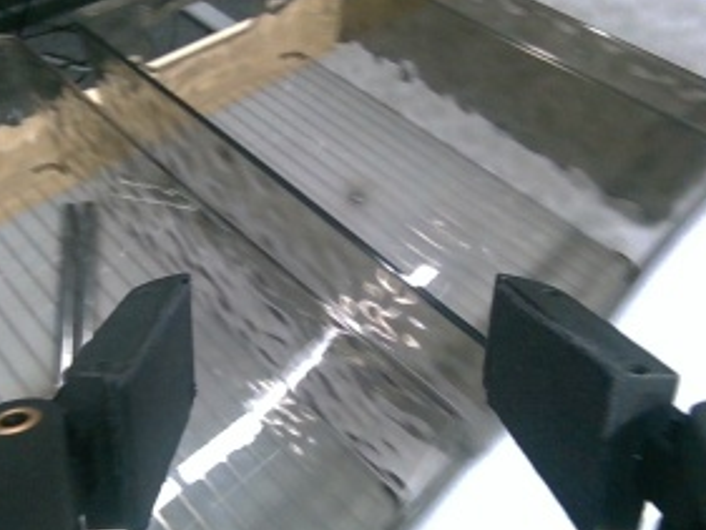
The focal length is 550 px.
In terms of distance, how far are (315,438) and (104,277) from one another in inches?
4.91

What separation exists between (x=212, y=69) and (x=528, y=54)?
18.3 cm

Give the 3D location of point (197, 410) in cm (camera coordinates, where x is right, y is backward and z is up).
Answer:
(-6.4, -21.7, -6.0)

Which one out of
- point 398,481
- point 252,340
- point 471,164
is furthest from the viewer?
point 471,164

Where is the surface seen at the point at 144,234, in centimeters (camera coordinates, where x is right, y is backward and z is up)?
(-10.1, -25.5, 1.5)

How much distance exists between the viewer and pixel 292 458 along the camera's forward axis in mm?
211

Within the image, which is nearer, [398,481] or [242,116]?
[398,481]

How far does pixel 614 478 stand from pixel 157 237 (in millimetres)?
215

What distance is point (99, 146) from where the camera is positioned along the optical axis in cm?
23.1

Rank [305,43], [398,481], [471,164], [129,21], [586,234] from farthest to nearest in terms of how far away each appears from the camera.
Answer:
[305,43]
[471,164]
[586,234]
[129,21]
[398,481]

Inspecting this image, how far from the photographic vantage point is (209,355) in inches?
9.12

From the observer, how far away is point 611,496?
0.243 ft

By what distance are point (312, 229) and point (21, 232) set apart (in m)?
0.164

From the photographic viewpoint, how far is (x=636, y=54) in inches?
10.73

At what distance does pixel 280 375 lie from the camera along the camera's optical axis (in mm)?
230

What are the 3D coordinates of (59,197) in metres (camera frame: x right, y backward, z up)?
(-0.155, -0.272, 0.036)

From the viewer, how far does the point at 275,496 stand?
202 mm

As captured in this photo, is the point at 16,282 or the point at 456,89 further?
the point at 456,89

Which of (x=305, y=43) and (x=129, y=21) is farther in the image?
(x=305, y=43)

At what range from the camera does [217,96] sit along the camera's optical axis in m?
0.341

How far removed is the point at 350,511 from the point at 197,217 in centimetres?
12.3

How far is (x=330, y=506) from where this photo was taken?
0.202 m

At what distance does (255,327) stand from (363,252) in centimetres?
7.0
